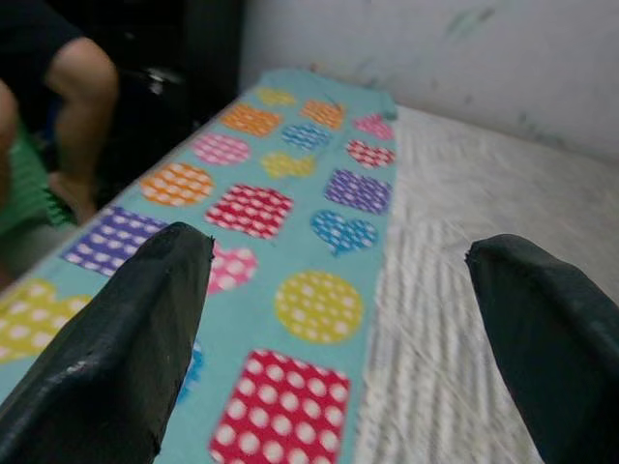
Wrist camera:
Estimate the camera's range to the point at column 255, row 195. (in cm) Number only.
76.3

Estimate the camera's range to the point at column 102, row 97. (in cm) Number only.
86.1

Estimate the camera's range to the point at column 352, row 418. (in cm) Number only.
46.0

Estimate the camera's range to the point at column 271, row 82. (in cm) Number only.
119.5

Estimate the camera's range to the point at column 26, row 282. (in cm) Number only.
52.4

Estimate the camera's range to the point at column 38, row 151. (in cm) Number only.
102.8

